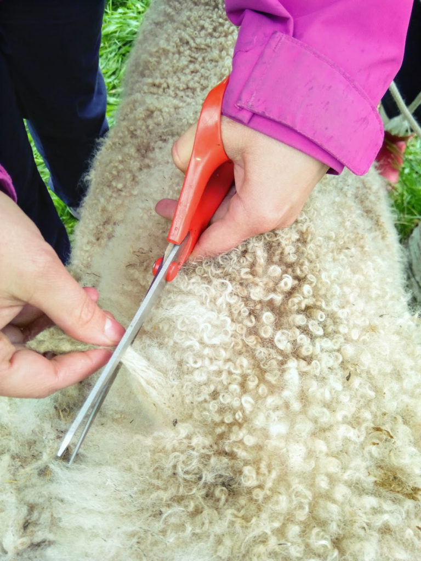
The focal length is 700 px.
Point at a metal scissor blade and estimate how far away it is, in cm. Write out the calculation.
Pixel: (118, 354)
Endpoints: (61, 457), (185, 240)
Span in pixels = √((185 − 61)² + (457 − 240)²) = 250 px
True span ≈ 12.2 cm
Depth = focal length × true span ÷ span in pixels = 700 × 12.2 ÷ 250 = 34.2 cm
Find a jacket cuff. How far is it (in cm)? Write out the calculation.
Pixel: (304, 103)
Endpoints: (233, 59), (378, 149)
Span in pixels = √((378 − 233)² + (149 − 59)²) = 171 px
True span ≈ 8.2 cm
Depth = focal length × true span ÷ span in pixels = 700 × 8.2 ÷ 171 = 33.6 cm
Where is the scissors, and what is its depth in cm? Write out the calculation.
Pixel: (180, 245)
Endpoints: (70, 461), (228, 79)
Span in pixels = √((228 − 70)² + (461 − 79)²) = 413 px
True span ≈ 20.8 cm
Depth = focal length × true span ÷ span in pixels = 700 × 20.8 ÷ 413 = 35.3 cm
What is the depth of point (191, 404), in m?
0.348
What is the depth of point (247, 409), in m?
0.341
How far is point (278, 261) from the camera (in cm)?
37.3
